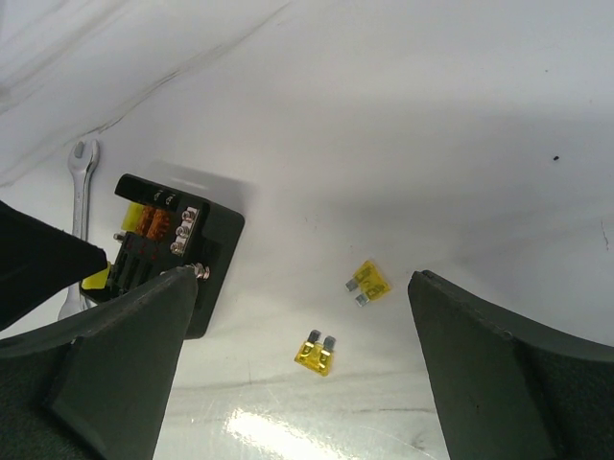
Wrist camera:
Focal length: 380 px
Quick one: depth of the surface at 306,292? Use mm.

207 mm.

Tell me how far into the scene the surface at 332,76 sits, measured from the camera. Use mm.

231 mm.

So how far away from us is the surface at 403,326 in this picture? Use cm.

18.1 cm.

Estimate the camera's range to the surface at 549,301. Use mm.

157 mm.

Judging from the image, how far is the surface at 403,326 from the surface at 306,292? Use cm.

5.5 cm.

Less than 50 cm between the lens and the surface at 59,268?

Yes.

